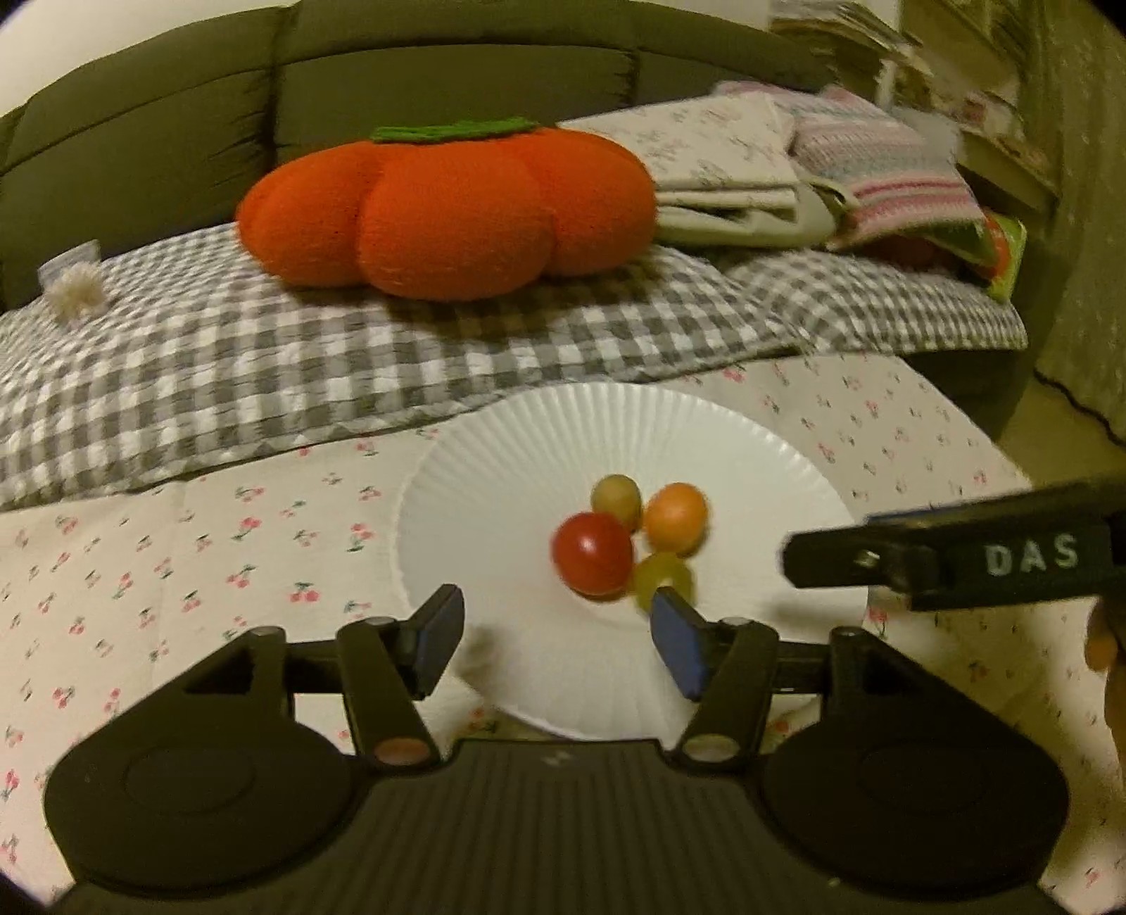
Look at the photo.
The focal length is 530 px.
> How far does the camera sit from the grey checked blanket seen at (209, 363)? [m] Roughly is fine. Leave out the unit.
0.29
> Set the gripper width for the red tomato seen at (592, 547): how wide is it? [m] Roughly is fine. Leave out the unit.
0.04
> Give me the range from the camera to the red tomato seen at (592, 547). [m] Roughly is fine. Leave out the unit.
0.22
